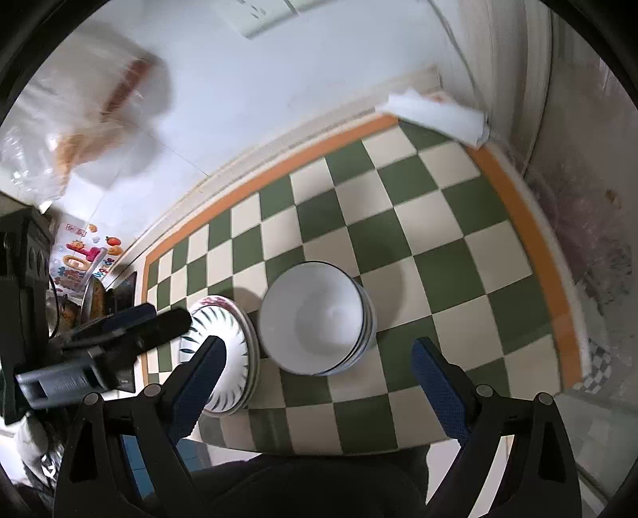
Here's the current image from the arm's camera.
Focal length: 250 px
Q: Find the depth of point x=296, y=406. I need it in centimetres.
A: Roughly 32cm from the viewpoint.
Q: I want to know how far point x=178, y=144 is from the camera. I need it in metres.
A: Depth: 0.41m.
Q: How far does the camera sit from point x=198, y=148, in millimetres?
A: I'd estimate 433mm.
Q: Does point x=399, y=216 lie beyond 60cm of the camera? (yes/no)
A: no
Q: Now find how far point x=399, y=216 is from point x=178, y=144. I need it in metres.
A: I'd say 0.45m.
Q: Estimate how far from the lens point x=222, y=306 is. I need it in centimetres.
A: I'd say 38cm.
